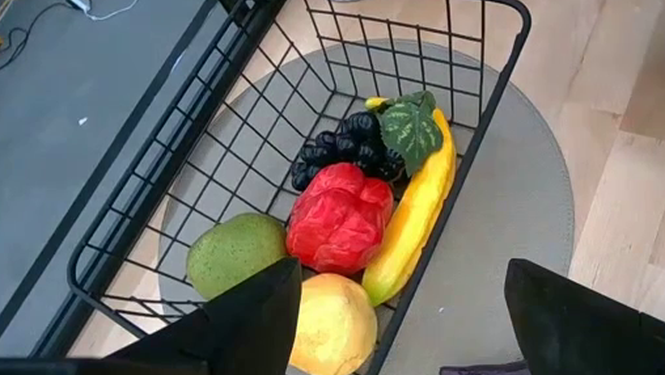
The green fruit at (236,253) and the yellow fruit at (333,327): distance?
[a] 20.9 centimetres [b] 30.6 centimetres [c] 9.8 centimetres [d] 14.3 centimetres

[c] 9.8 centimetres

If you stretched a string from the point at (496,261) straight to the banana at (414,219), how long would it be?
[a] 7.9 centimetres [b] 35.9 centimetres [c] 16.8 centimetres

[a] 7.9 centimetres

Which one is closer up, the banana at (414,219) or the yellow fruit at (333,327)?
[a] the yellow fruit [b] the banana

[a] the yellow fruit

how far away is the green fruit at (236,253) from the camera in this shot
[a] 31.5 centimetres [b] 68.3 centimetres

[a] 31.5 centimetres

